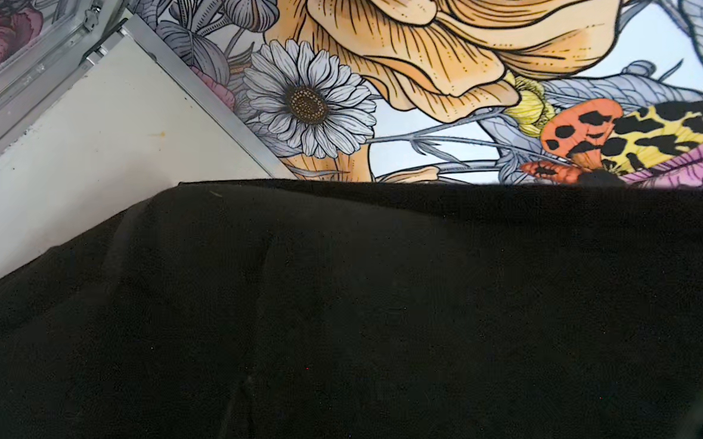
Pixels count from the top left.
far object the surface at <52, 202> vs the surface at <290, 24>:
The surface at <290, 24>.
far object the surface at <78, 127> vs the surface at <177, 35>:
The surface at <177, 35>.
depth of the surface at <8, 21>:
22.0 centimeters.
